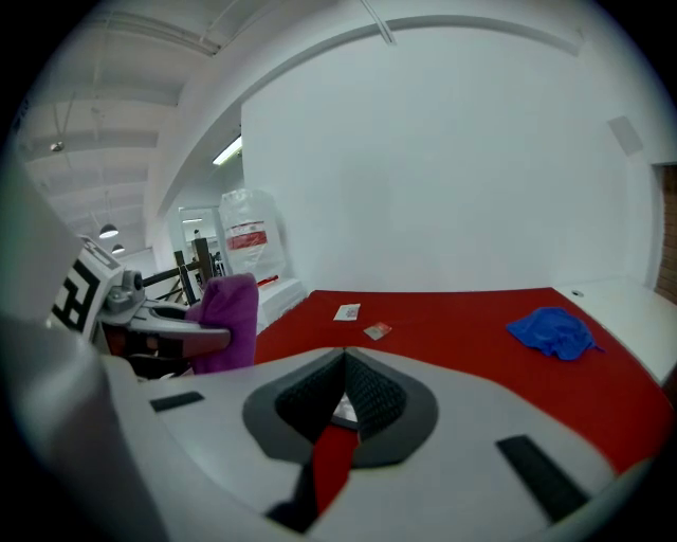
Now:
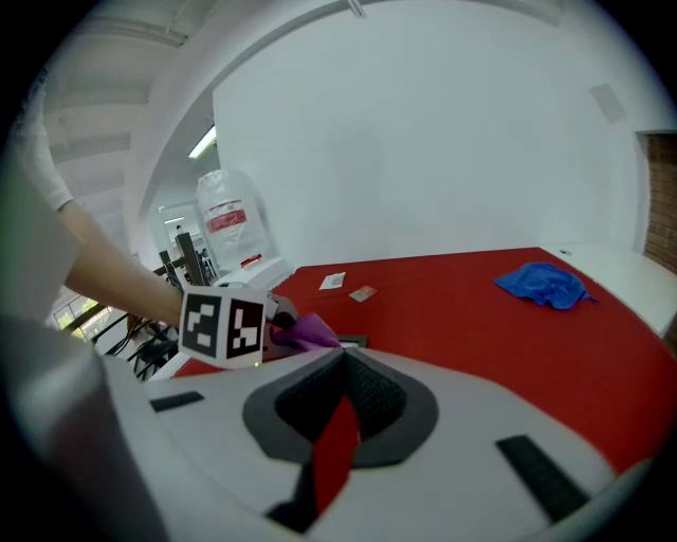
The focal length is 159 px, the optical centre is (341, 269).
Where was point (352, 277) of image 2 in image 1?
[367, 310]
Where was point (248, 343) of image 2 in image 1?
hidden
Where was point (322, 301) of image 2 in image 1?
[335, 333]
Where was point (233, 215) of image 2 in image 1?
[254, 236]
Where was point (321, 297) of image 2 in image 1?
[334, 329]
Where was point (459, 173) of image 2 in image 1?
[480, 213]
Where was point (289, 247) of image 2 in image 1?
[306, 270]
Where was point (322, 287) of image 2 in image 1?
[336, 317]
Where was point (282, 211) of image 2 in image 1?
[302, 234]
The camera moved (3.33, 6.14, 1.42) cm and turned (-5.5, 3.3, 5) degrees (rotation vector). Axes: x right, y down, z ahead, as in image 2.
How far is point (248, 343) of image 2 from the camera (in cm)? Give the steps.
In image 1: hidden, so can't triangulate
Estimated depth ≈ 13.8 cm
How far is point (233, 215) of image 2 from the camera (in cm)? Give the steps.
In image 1: (254, 236)
Lens distortion: too large to triangulate
Estimated depth ≈ 59.4 cm
